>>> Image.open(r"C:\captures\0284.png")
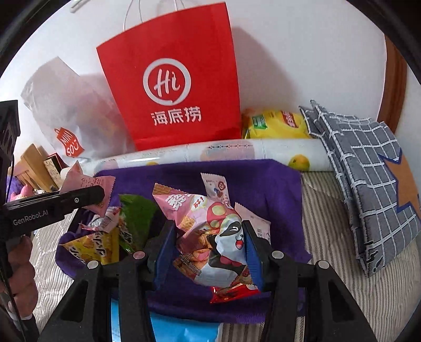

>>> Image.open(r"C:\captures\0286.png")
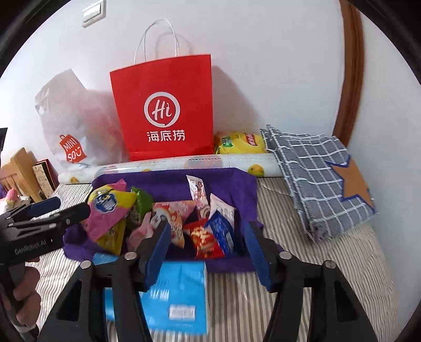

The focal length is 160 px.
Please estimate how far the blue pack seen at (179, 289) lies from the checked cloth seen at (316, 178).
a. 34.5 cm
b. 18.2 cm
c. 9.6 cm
a.

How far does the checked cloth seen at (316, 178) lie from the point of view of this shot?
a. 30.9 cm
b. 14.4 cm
a.

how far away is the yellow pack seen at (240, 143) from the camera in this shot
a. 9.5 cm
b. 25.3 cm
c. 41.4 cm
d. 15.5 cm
c.

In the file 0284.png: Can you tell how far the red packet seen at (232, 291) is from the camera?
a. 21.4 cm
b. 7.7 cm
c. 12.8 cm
c.

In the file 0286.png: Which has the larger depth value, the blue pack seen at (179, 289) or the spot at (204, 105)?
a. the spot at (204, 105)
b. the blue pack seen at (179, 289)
a.

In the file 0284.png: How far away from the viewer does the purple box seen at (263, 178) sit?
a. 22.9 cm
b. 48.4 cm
a.

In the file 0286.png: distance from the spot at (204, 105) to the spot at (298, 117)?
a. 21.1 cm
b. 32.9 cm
b.

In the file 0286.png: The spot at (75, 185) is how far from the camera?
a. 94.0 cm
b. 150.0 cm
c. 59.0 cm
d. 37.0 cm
d.

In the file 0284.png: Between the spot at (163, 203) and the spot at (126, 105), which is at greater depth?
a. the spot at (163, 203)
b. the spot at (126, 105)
b.

